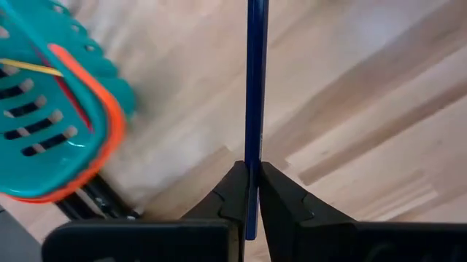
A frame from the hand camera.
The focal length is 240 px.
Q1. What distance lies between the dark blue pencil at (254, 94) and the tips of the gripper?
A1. approximately 0.038 metres

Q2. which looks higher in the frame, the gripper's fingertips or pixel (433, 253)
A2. the gripper's fingertips

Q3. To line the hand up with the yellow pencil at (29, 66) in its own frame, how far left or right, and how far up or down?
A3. left 0.263 metres, up 0.035 metres

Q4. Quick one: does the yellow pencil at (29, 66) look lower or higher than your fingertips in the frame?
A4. higher

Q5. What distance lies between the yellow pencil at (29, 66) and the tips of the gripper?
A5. approximately 0.332 metres

